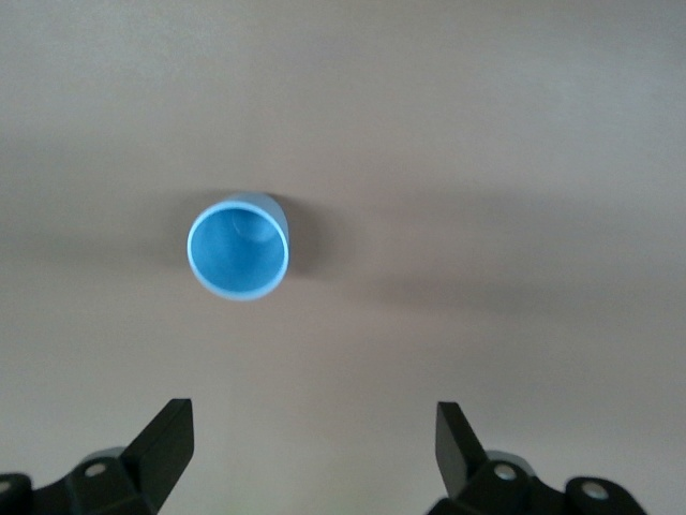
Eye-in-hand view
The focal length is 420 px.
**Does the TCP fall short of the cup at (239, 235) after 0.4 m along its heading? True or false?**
False

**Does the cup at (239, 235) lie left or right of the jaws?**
Going by the photo, left.

